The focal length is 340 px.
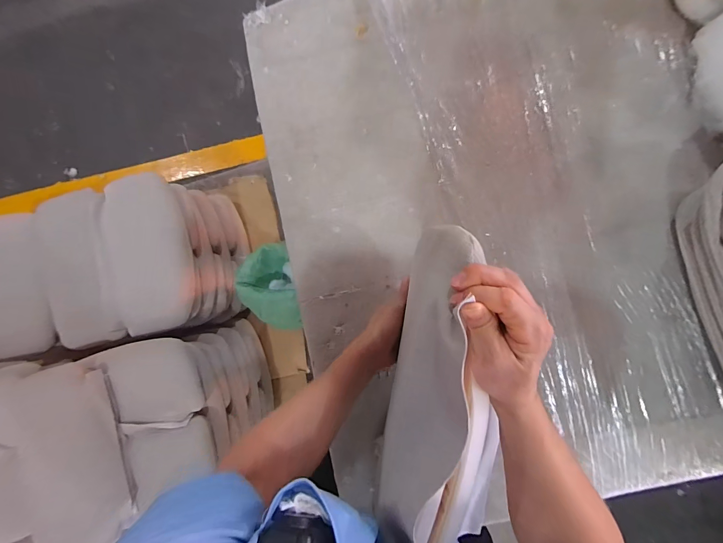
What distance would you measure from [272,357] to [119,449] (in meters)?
0.509

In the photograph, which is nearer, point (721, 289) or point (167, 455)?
point (721, 289)

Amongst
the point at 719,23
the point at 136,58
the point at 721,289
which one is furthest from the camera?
the point at 136,58

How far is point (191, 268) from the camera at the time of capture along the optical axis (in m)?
0.977

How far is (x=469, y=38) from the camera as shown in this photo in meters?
0.612

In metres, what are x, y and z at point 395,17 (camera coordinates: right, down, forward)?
(0.063, -0.471, 0.633)

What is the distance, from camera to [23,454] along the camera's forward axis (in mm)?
842

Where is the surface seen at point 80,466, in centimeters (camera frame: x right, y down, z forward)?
(-70.6, 48.9, 85.6)

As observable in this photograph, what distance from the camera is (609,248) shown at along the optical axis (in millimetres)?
557

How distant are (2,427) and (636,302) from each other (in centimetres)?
143.4

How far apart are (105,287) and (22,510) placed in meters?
0.568

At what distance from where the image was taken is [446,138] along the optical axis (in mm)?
602

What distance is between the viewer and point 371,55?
24.78 inches

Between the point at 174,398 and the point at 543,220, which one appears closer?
the point at 543,220

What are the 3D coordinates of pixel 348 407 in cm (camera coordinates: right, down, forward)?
(-1.8, 19.1, 48.0)

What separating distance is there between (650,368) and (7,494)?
1.411m

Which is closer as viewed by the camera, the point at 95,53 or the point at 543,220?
the point at 543,220

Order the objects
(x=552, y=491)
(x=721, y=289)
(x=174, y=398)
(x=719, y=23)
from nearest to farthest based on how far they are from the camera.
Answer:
(x=552, y=491)
(x=721, y=289)
(x=719, y=23)
(x=174, y=398)

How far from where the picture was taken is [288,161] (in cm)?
63.1

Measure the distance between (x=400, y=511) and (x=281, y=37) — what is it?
0.790 m

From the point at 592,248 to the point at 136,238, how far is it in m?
1.077

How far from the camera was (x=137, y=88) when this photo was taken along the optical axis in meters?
1.454

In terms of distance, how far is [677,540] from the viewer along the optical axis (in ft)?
3.578
